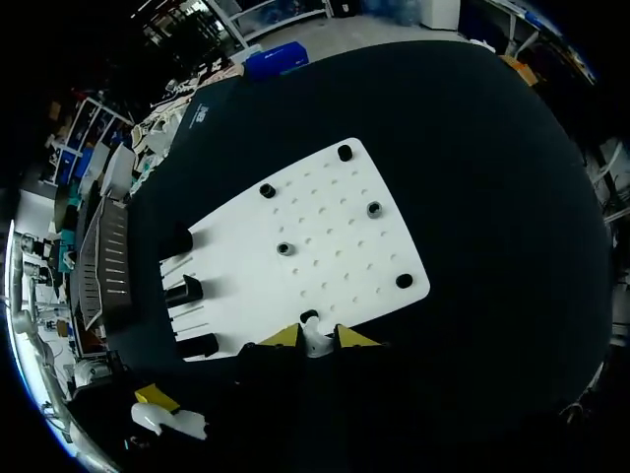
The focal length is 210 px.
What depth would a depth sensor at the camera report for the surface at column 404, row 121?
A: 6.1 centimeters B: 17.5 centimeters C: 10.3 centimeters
B
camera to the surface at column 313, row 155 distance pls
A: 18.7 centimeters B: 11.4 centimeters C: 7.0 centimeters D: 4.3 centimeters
A
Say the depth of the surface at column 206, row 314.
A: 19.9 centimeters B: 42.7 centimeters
A
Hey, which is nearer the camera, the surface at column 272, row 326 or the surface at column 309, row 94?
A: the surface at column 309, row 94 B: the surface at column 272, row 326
B
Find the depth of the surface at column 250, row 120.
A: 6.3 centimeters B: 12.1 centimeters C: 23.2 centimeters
C
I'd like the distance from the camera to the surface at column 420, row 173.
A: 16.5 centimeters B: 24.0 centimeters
A
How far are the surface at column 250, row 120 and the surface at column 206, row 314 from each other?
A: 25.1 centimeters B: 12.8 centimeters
A
